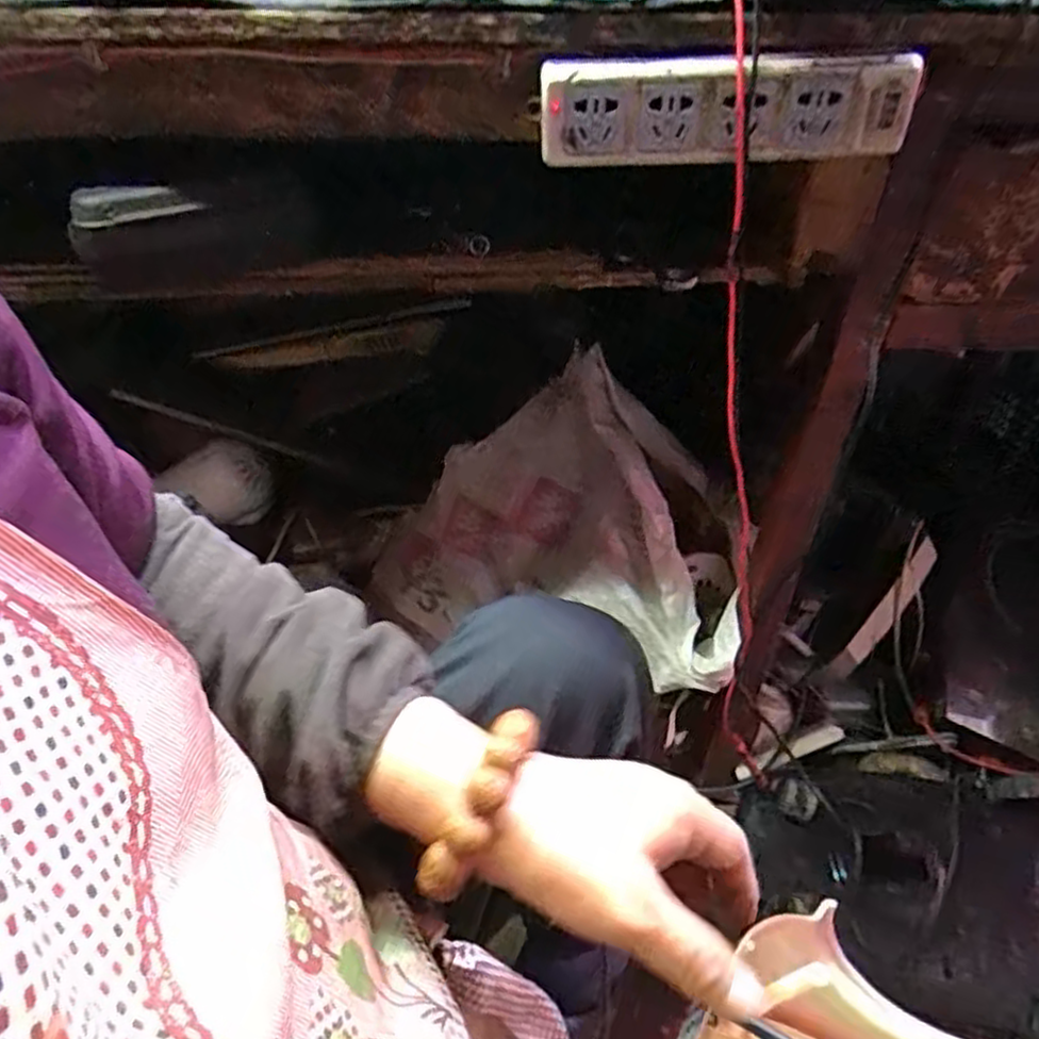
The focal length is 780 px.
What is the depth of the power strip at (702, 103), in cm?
44.1
